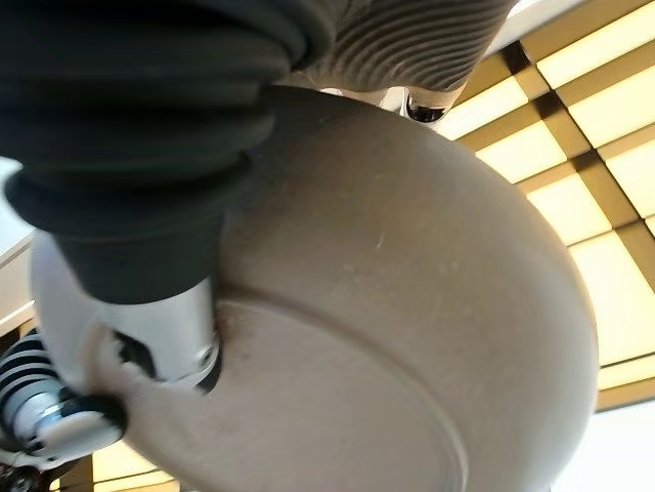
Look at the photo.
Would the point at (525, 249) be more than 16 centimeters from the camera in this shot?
no

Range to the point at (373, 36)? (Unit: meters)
The depth is 0.080 meters.

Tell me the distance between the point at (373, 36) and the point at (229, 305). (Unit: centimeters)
Roughly 8.0 centimeters in a straight line.

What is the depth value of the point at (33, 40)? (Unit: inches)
It's 1.5 inches away.

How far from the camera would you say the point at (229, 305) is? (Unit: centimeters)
Looks like 9.3 centimeters.

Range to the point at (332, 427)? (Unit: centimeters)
Somewhere near 11.4 centimeters.

